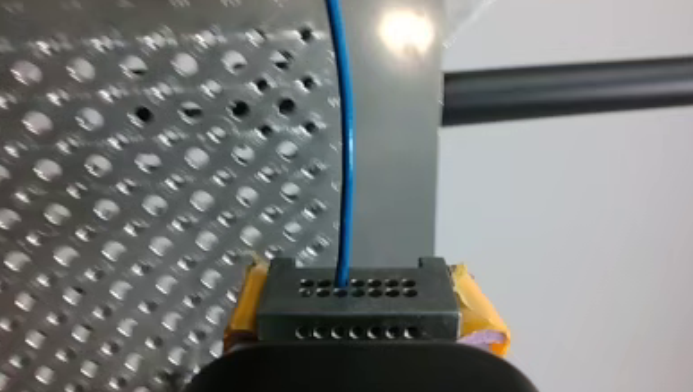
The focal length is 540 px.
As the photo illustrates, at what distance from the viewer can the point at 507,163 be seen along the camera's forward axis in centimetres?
31.0

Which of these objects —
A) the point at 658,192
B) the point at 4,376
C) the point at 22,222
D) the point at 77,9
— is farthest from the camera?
the point at 658,192

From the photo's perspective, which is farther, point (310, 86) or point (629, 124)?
point (629, 124)

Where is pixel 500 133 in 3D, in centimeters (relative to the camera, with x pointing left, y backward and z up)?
(-8.6, -30.1, 3.5)

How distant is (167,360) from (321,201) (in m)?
0.110

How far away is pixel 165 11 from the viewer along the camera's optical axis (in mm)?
217

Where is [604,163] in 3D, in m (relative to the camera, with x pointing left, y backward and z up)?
(-0.155, -0.325, 0.019)

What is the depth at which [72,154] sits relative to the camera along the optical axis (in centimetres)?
22.6

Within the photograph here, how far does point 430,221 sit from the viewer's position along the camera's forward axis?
270 millimetres

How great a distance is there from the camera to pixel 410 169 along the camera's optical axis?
259mm

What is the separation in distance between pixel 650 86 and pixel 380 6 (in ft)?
0.554

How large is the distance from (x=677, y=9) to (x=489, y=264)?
178mm

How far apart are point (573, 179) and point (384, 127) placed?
0.142 m

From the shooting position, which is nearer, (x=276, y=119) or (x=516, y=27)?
(x=276, y=119)

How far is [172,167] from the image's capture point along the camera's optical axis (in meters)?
0.236

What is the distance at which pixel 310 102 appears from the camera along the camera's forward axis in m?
0.239

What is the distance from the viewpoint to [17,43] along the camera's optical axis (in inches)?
8.26
